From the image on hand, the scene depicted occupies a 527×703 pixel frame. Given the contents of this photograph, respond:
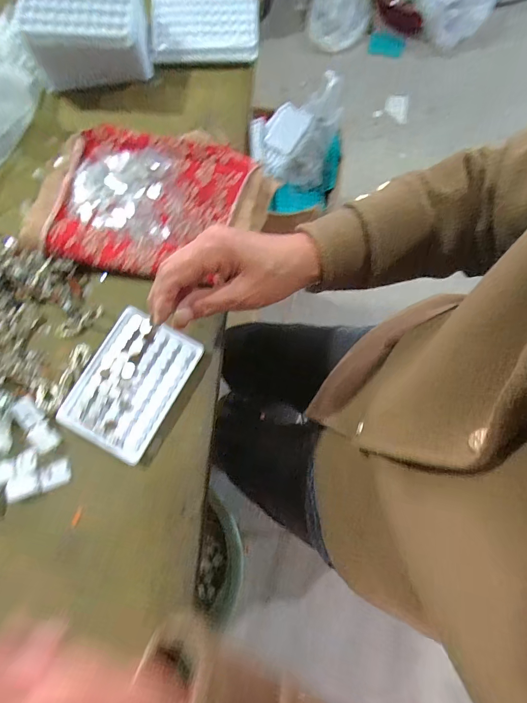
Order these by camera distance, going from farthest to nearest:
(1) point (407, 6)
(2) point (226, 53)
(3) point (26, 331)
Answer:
(1) point (407, 6)
(2) point (226, 53)
(3) point (26, 331)

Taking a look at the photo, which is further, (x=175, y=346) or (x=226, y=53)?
(x=226, y=53)

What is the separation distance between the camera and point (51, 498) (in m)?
0.332

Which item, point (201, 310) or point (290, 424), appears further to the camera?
point (290, 424)

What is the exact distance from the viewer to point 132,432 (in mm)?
338

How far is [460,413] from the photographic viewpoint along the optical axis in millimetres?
215

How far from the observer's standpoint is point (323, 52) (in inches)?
52.01

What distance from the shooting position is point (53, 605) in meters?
0.300

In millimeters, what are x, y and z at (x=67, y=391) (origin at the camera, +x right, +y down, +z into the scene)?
(-197, 41, 353)

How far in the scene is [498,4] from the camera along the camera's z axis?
1205 millimetres

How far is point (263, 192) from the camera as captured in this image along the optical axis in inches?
15.65

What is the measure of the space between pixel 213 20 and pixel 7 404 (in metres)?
0.518

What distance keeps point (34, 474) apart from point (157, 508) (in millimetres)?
123

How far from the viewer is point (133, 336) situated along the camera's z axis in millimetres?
359

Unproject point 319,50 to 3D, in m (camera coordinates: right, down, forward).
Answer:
(0.207, -1.109, 1.317)

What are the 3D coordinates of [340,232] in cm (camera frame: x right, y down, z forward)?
(6.1, -9.4, 28.1)

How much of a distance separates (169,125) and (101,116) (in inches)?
3.25

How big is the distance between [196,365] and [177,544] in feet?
0.560

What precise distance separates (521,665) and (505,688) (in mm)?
12

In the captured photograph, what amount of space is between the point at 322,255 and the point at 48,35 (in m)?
0.377

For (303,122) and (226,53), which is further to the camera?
(303,122)

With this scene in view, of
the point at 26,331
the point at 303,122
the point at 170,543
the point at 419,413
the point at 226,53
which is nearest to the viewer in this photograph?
the point at 419,413

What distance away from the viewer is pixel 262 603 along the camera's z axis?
2.865ft
